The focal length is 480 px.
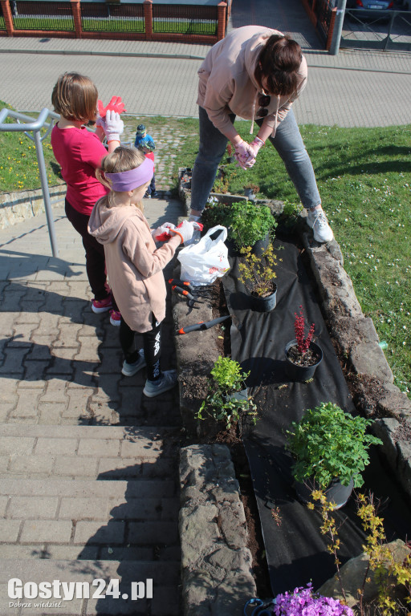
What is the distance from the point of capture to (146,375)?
390 cm

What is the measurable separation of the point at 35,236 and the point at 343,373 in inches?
152

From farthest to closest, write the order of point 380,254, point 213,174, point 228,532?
point 380,254
point 213,174
point 228,532

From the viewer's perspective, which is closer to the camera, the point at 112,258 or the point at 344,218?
the point at 112,258

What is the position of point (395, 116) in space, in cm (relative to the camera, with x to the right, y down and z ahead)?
(468, -472, 1179)

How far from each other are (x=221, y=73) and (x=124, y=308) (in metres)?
1.86

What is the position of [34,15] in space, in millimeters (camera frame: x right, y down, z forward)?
(-5988, -10222, 16703)

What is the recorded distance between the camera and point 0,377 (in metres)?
3.78

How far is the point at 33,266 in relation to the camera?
4836 millimetres

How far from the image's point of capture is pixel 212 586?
2.19 metres

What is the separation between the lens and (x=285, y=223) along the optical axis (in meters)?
4.99

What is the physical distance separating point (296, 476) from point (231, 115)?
9.74 feet

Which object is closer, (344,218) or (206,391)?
(206,391)

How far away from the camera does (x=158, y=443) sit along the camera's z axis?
3.28 meters

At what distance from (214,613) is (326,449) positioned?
0.92m

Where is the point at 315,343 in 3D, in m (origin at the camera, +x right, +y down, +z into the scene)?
(0.81, 0.27, 3.55)

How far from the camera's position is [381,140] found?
26.5ft

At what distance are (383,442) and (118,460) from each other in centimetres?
168

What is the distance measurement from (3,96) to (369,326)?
39.9 ft

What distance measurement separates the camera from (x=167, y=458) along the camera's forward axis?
3.19m

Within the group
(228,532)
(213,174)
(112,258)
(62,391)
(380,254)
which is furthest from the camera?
(380,254)

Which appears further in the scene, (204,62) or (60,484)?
(204,62)

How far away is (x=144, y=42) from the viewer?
53.8 ft
